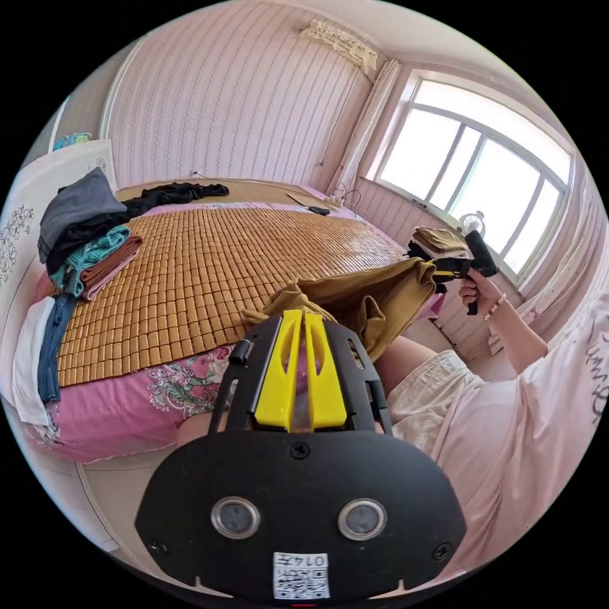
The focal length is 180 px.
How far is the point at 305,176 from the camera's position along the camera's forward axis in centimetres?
216.6

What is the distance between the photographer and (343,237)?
3.714ft

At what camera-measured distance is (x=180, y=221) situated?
73.2cm

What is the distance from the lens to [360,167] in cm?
209.0

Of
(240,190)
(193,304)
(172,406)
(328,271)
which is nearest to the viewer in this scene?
(172,406)

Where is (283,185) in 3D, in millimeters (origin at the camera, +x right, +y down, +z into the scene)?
(-287, -1560, 1908)

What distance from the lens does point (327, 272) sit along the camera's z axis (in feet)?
2.467

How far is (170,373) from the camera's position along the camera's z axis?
0.311 metres

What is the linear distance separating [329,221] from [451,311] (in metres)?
1.743

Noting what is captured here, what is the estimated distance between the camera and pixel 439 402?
0.275m

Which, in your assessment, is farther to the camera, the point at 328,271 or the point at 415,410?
the point at 328,271

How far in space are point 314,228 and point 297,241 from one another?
0.947 ft

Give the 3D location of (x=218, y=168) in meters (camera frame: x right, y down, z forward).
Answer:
(-1.029, -1.663, 1.545)

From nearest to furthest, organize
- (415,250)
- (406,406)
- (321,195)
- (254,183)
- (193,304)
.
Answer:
(406,406) → (193,304) → (415,250) → (254,183) → (321,195)

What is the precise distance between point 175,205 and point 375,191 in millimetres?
2408

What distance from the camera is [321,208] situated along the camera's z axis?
5.035 ft

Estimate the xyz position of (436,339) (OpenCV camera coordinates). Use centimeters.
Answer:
(149.2, 33.7, 171.5)

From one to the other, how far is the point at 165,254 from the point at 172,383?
1.662 ft

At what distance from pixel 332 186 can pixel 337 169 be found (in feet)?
1.003

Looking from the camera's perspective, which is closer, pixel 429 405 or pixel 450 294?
pixel 429 405

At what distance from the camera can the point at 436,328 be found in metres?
1.876

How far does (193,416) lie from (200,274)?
43.0 centimetres

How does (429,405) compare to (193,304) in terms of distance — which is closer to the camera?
(429,405)
